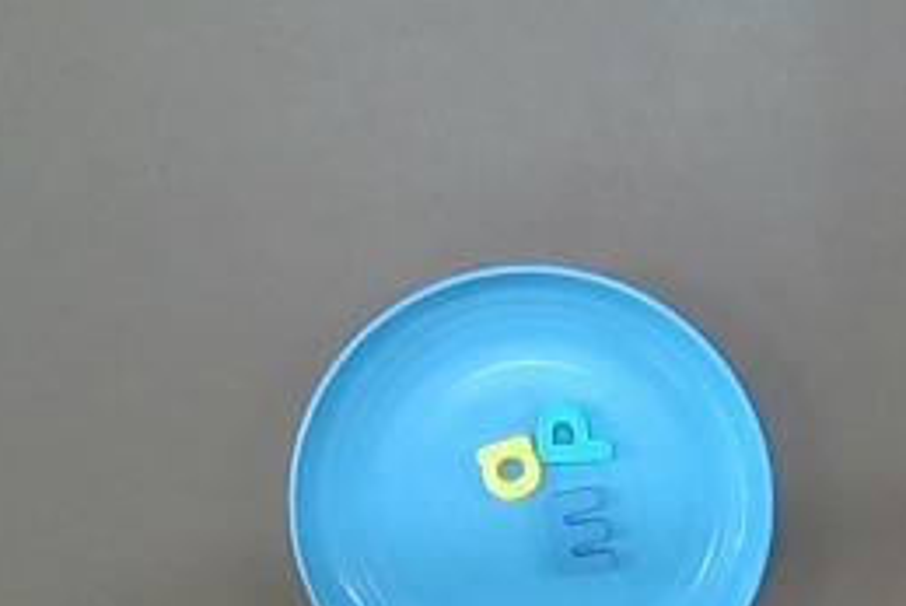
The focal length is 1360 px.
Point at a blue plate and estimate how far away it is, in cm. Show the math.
Position in the image: (533, 506)
Endpoints: (292, 502), (771, 502)
Apparent span = 771 - 292 = 479 px
Real span ≈ 19.5 cm
Depth = focal length × real span / apparent span = 1360 × 19.5 / 479 = 55.4 cm
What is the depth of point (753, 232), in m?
0.556
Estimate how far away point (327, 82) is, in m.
0.545
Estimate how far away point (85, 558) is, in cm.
57.9
